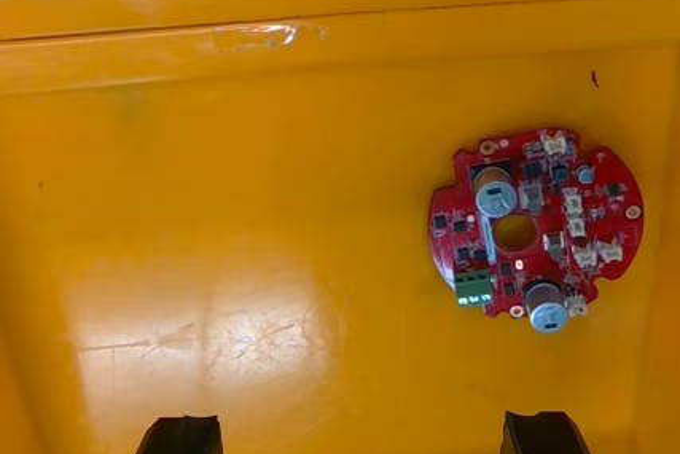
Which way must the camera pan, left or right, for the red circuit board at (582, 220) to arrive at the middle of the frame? right
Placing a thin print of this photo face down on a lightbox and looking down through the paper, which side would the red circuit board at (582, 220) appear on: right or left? left
